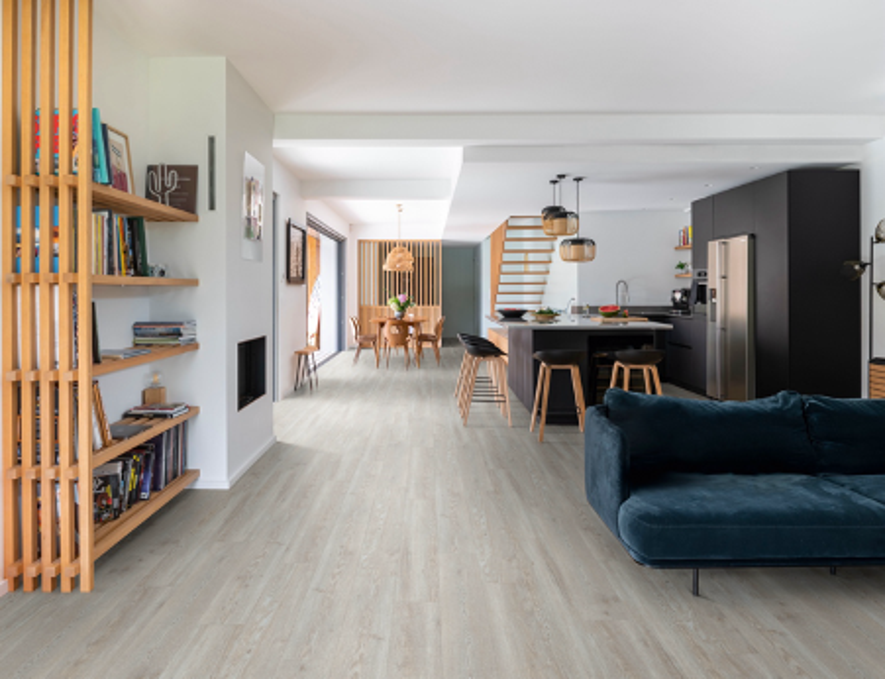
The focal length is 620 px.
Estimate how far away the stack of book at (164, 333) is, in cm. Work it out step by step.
Opposite edges: (133, 334), (196, 332)
Real span ≈ 36.6 cm
Span in pixels = √((196 − 133)² + (334 − 332)²) = 63 px
Depth = focal length × real span / span in pixels = 620 × 36.6 / 63 = 360.2 cm
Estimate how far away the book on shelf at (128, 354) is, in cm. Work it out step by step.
Opposite edges: (100, 355), (150, 349)
Real span ≈ 24.7 cm
Span in pixels = √((150 − 100)² + (355 − 349)²) = 50 px
Depth = focal length × real span / span in pixels = 620 × 24.7 / 50 = 306.3 cm
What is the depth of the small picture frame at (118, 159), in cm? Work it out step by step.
Opposite edges: (116, 128), (123, 190)
Real span ≈ 31.6 cm
Span in pixels = √((123 − 116)² + (190 − 128)²) = 62 px
Depth = focal length × real span / span in pixels = 620 × 31.6 / 62 = 316.0 cm
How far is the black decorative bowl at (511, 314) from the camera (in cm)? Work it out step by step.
Opposite edges: (497, 312), (526, 312)
Real span ≈ 33.4 cm
Span in pixels = 526 − 497 = 29 px
Depth = focal length × real span / span in pixels = 620 × 33.4 / 29 = 714.1 cm
